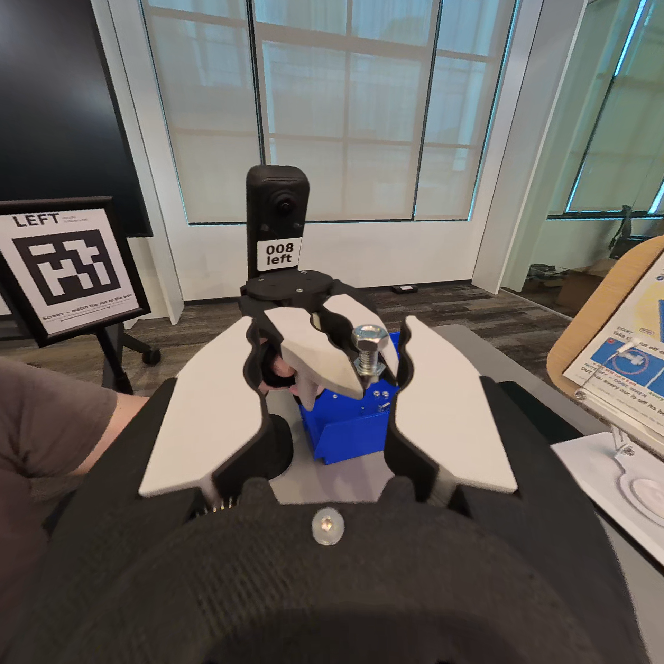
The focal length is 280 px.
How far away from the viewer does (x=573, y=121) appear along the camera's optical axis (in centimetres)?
259.2

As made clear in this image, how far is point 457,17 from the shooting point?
2367 mm

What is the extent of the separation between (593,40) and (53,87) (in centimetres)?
385.3

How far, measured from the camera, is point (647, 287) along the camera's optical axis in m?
0.352

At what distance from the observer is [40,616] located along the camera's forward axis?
0.043 metres

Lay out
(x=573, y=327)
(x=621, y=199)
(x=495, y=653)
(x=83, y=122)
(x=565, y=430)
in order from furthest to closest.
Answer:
(x=621, y=199), (x=83, y=122), (x=565, y=430), (x=573, y=327), (x=495, y=653)

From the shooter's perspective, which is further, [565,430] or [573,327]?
[565,430]

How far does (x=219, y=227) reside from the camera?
2.559 metres

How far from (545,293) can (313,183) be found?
2910mm

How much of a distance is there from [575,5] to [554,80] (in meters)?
0.449

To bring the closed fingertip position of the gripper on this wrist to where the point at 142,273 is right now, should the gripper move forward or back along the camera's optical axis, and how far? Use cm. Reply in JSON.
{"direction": "forward", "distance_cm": 224.4}

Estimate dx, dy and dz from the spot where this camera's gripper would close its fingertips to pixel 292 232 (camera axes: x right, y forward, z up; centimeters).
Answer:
(-3.1, 8.1, 7.4)

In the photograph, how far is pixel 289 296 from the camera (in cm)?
21.0

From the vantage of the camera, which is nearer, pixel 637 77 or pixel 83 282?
pixel 83 282

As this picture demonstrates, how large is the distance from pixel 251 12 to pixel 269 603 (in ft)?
10.404

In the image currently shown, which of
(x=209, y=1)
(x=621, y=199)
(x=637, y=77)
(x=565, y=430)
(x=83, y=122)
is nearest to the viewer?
(x=565, y=430)

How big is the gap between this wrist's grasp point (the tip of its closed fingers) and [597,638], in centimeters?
12.3

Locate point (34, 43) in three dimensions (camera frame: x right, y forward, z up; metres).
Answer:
(-0.920, 0.861, 0.892)

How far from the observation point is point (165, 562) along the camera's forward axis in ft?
0.150

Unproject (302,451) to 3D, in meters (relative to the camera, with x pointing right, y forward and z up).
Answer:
(-0.049, 0.462, -0.197)

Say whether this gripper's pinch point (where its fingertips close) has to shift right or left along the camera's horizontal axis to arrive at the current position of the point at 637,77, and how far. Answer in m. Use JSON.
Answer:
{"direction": "right", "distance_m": 3.248}

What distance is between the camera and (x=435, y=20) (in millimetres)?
2342

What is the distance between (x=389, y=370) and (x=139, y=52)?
297.4 cm

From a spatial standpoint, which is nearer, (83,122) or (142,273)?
(83,122)

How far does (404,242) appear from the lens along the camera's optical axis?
309.5cm

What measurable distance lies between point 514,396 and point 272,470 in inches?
19.79

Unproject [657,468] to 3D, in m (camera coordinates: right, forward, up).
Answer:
(0.498, 0.427, -0.209)
